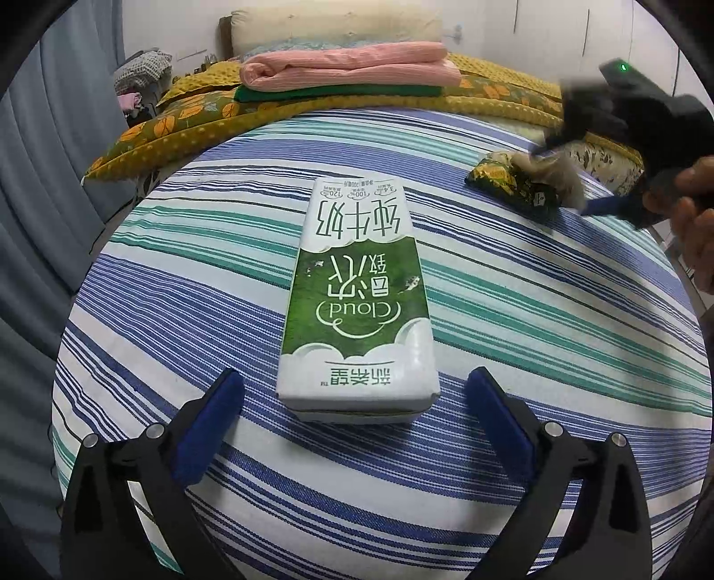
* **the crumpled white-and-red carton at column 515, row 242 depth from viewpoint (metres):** not found
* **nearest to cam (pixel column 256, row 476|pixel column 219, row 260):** pixel column 256, row 476
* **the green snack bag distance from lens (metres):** 0.195
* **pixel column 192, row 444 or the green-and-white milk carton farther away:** green-and-white milk carton
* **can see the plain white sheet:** no
